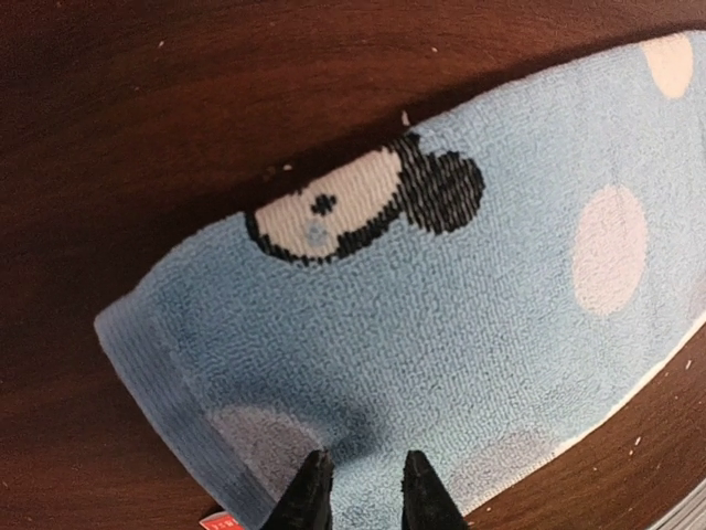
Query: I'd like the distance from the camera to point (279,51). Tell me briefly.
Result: 3.3 in from the camera.
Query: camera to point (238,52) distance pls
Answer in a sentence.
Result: Point (238,52) sits about 3.2 in away.
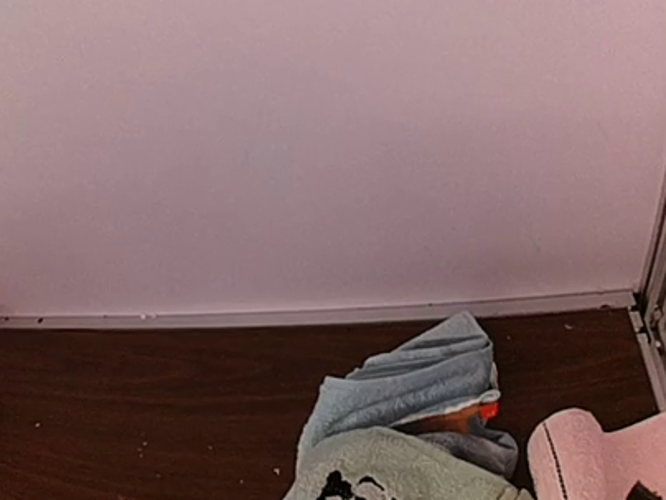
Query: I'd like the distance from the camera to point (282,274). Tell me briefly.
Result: 22.5 in from the camera.
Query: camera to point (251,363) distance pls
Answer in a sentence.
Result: Point (251,363) sits about 21.3 in away.
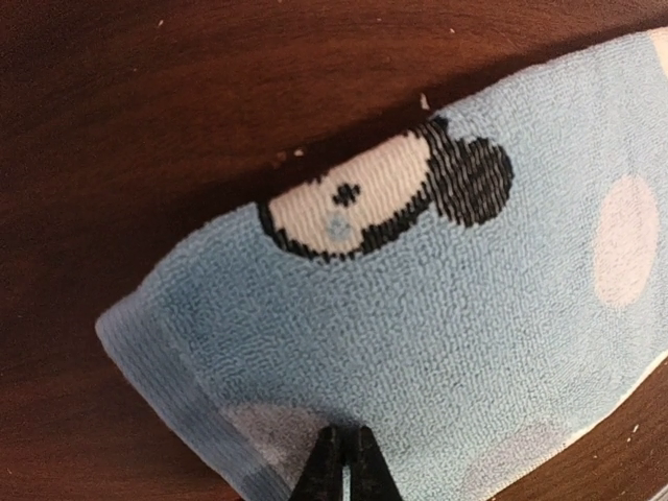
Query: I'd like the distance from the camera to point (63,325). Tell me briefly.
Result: 3.1 in from the camera.
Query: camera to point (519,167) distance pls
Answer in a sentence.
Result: Point (519,167) sits about 3.4 in away.
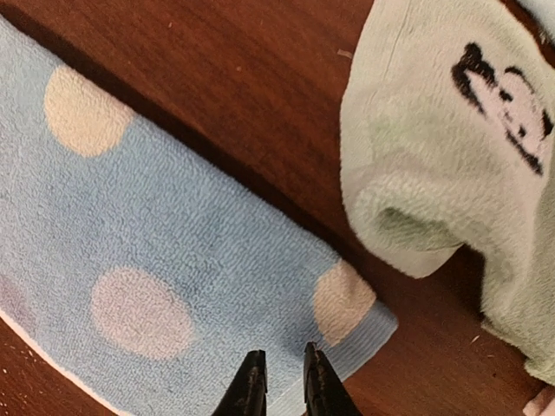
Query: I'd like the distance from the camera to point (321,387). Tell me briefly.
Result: 2.7 in from the camera.
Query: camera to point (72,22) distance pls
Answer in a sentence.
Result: Point (72,22) sits about 3.7 in away.
